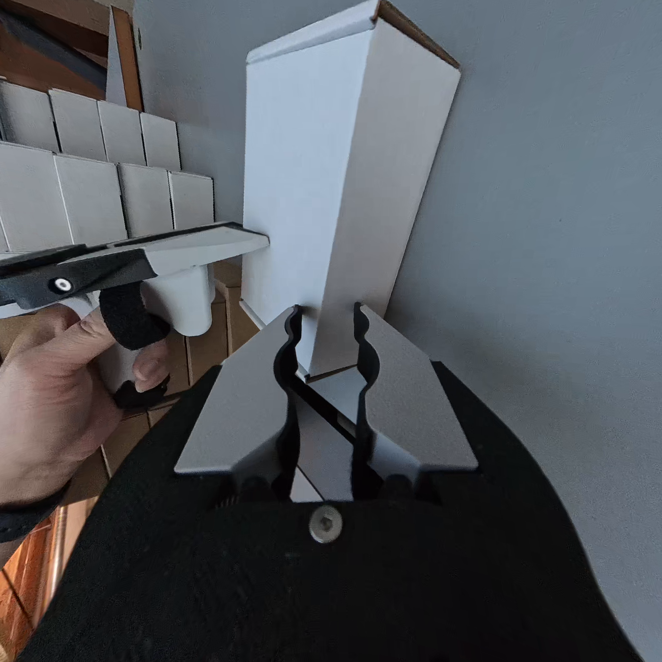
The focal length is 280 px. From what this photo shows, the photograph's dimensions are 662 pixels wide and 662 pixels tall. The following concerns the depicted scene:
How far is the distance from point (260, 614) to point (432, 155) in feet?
0.533

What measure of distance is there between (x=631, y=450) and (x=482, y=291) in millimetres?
75

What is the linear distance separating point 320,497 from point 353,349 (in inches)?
7.93

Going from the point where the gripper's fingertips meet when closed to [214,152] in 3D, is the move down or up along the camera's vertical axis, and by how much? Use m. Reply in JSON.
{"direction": "up", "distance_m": 0.222}

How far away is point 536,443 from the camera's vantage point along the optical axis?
0.392ft

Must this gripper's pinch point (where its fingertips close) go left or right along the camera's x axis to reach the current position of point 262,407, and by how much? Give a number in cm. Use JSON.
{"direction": "left", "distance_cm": 1.8}

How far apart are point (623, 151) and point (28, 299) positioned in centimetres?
23.7

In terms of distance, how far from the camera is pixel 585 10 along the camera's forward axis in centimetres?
8.8

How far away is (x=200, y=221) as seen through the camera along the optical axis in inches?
15.61

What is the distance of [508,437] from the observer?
2.74 inches

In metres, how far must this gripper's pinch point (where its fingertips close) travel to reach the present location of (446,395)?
0.086

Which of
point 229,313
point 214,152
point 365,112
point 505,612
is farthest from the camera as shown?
point 214,152

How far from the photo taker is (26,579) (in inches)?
141.50

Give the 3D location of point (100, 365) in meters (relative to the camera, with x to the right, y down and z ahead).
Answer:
(-0.154, 0.023, 0.185)

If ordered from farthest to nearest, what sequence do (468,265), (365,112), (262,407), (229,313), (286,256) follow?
(229,313)
(286,256)
(468,265)
(365,112)
(262,407)

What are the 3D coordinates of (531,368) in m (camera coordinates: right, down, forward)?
(0.084, 0.016, 0.116)

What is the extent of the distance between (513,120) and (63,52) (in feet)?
5.542

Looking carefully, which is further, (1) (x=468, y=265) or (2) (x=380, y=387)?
(1) (x=468, y=265)

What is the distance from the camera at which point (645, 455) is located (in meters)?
0.094

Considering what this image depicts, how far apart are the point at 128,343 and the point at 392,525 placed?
169mm

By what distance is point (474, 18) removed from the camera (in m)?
0.112

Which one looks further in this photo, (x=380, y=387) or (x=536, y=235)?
(x=536, y=235)

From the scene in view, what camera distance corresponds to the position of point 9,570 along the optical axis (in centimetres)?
361.4

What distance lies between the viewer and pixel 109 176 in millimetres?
321

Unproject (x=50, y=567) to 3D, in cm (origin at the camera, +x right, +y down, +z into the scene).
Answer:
(-375.8, 316.6, 372.6)

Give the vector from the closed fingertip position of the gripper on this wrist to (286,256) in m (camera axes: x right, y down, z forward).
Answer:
(-0.024, -0.029, 0.004)

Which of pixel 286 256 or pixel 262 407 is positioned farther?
pixel 286 256
